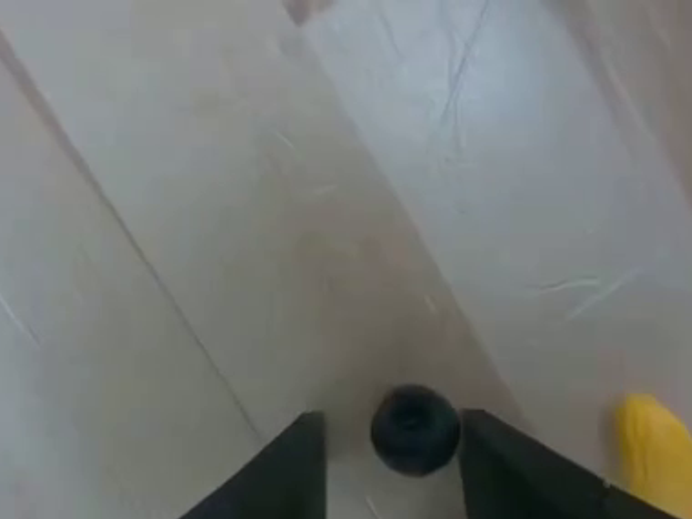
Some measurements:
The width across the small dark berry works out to 16 mm.
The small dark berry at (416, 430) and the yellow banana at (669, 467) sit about 44 mm from each other.
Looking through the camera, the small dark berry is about 104 mm away.
